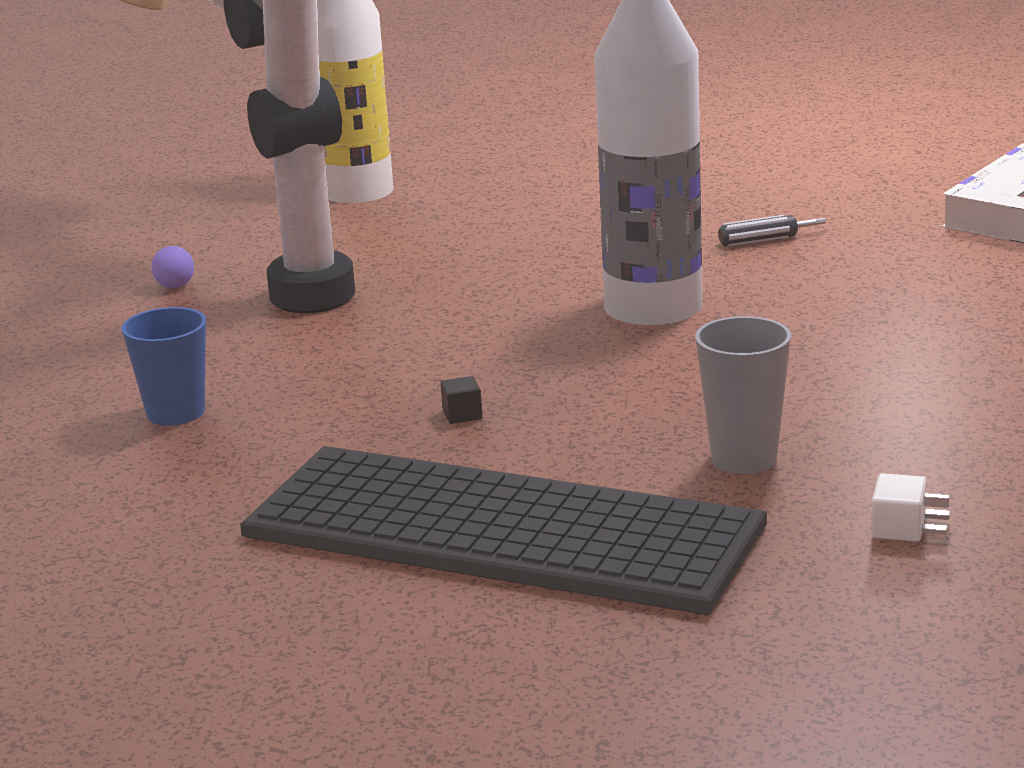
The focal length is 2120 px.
Taking its longest dimension, the cup at 168,362 measures about 0.3 feet.
The cup at 168,362 is roughly 0.2 feet across.
The real-world distance between the cube at 461,399 and the ball at 172,267 is approximately 1.3 feet.
The camera depth at the ball is 6.5 feet.
